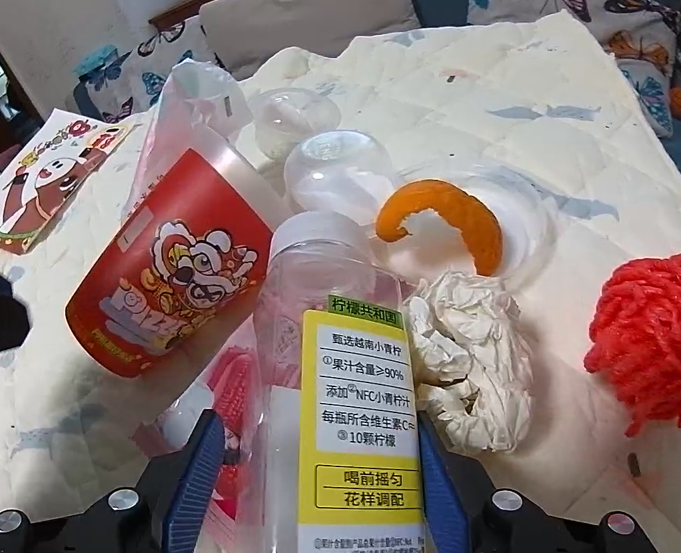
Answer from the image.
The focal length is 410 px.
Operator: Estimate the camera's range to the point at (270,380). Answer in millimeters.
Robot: The distance between the lens and the point at (270,380) is 104 millimeters.
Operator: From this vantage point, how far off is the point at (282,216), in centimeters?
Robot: Relative to the camera, the point at (282,216) sits at a depth of 17.5 centimeters.
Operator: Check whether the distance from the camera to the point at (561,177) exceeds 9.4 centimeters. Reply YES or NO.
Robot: YES
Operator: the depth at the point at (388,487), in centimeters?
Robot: The distance between the lens and the point at (388,487) is 8.8 centimeters.
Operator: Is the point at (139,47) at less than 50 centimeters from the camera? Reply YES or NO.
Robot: NO
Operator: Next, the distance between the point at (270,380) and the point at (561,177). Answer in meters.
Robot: The straight-line distance between the point at (270,380) and the point at (561,177) is 0.213 meters.
